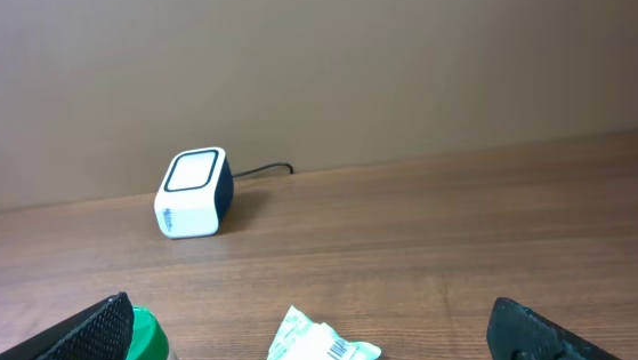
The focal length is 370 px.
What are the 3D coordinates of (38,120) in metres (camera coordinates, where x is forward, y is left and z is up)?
(0.643, 0.501, 0.106)

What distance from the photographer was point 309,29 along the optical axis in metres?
0.542

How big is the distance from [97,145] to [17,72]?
0.551 ft

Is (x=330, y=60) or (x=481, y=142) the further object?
(x=481, y=142)

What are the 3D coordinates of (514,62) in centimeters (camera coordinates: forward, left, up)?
(54.2, -28.5, 17.2)

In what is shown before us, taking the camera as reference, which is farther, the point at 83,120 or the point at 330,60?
the point at 83,120

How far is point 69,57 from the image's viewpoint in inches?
23.13

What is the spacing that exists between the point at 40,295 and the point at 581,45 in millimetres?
798

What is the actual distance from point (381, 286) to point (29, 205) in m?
0.746

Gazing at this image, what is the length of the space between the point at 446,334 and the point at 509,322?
24.3 centimetres

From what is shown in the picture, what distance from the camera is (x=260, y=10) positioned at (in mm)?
535

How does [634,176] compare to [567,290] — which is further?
[634,176]

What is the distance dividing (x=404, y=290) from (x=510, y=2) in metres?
0.420

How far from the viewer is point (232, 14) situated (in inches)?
21.29

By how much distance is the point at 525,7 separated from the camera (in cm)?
50.8

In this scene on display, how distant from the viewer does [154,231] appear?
0.551m

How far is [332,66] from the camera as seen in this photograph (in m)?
0.565

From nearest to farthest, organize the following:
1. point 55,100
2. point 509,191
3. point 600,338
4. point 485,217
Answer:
point 600,338, point 485,217, point 509,191, point 55,100

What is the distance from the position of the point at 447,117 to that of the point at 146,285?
0.490 metres

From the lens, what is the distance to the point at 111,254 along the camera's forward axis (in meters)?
0.516

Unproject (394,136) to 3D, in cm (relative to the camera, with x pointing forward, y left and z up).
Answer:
(60.8, -12.3, 7.1)

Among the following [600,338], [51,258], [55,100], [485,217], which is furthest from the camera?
[55,100]

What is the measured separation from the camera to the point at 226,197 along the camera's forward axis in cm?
54.7
